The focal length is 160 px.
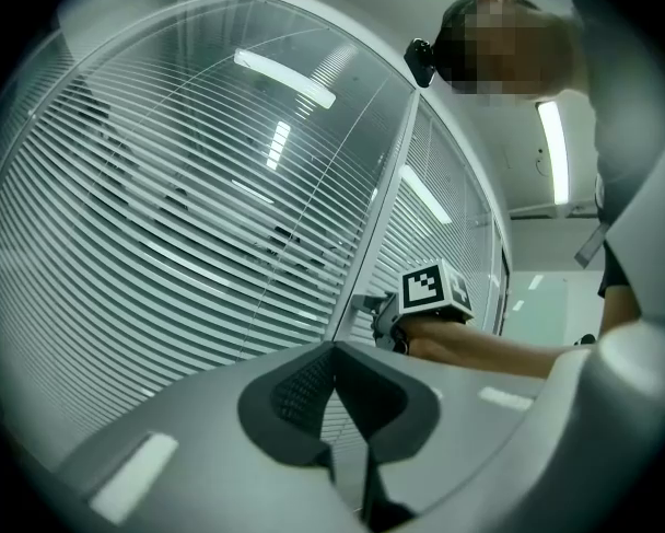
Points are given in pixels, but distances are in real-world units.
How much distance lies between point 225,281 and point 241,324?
79mm

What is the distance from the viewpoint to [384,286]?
0.42 metres

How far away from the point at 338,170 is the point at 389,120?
0.38 metres

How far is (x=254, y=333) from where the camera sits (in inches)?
10.61

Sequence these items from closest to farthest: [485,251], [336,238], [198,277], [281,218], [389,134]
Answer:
[198,277] < [281,218] < [336,238] < [389,134] < [485,251]

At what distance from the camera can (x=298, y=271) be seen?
31.4 centimetres

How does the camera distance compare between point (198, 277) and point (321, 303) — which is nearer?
point (198, 277)

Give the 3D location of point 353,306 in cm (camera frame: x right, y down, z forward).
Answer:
(4.4, 8.4, 33.3)

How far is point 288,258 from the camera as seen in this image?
307mm

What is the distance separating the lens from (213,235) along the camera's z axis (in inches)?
9.65

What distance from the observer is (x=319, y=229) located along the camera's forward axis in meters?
0.34

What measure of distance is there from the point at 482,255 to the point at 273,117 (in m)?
1.32

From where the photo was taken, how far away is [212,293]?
239mm

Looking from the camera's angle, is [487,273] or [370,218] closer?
[370,218]

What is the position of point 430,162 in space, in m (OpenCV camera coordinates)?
(0.432, -0.460, 0.589)

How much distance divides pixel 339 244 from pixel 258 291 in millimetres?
193

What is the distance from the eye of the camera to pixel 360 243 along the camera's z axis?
14.90 inches

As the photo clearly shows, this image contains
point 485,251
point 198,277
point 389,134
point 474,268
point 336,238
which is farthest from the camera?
point 485,251

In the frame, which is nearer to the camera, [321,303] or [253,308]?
[253,308]

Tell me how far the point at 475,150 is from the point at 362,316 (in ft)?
5.91

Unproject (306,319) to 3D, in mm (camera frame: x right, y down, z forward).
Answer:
(-52, 106, 322)

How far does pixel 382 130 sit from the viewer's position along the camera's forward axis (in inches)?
17.54

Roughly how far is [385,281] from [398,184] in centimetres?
27.9
